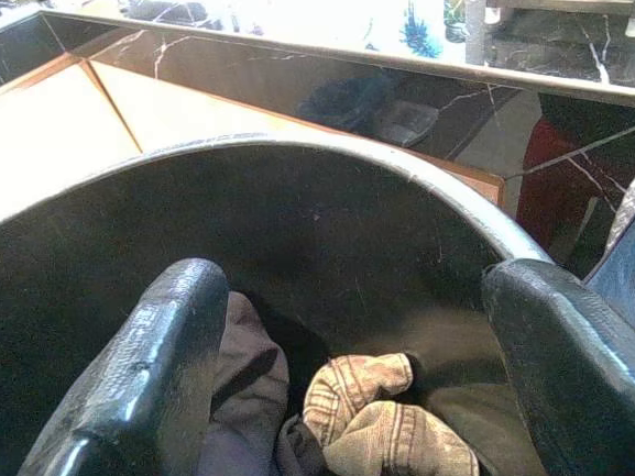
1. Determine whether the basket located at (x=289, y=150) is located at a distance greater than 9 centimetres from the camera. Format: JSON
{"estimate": true}
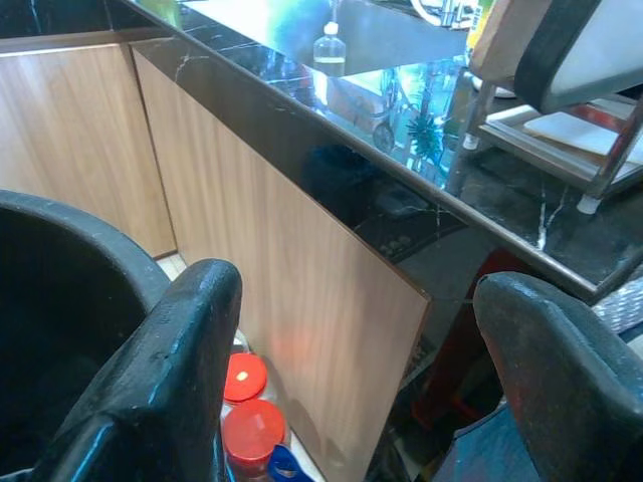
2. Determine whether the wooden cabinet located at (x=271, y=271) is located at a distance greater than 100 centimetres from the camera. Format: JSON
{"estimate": false}
